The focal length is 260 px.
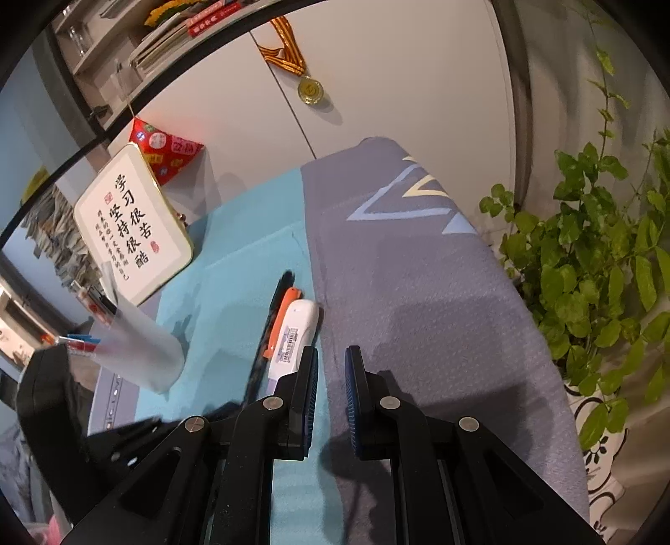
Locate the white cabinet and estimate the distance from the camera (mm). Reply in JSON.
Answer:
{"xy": [251, 125], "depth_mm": 486}

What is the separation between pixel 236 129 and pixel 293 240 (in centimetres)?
41.2

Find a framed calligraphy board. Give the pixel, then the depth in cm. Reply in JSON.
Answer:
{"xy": [134, 226], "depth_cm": 31.5}

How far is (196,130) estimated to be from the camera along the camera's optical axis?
0.470 meters

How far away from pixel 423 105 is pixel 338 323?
539 millimetres

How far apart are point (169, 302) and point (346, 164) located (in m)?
0.331

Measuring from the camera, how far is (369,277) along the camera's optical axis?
0.213 meters

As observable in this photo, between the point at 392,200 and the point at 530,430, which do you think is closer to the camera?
the point at 530,430

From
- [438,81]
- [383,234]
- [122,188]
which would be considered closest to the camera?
[383,234]

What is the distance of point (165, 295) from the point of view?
1.100 feet

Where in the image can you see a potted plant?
[595,268]

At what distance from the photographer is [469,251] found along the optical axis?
7.45 inches

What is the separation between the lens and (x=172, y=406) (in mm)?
203

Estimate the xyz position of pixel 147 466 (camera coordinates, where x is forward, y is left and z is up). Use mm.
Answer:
(44, 52, -50)

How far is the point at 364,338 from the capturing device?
0.181 m

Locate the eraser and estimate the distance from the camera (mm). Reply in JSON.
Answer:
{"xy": [293, 331], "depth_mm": 186}

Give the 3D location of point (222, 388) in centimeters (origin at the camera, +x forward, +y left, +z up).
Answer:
(19.7, 9.6, -8.8)

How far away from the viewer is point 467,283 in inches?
6.83

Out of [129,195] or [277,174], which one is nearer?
[129,195]

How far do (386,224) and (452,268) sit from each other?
0.085 m

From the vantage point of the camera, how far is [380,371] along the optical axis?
0.161 meters

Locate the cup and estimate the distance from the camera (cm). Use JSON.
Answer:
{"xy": [143, 348], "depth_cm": 18.9}
